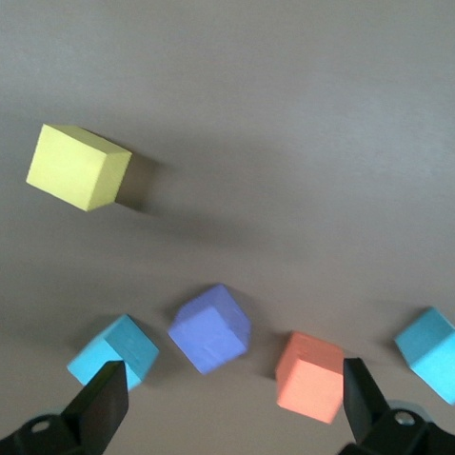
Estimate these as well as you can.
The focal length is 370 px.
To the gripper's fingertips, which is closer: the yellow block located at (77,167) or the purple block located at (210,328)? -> purple block
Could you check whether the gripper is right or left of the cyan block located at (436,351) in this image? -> left
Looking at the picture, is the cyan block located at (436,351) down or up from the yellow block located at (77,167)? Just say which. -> down
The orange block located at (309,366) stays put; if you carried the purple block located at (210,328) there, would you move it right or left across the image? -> right
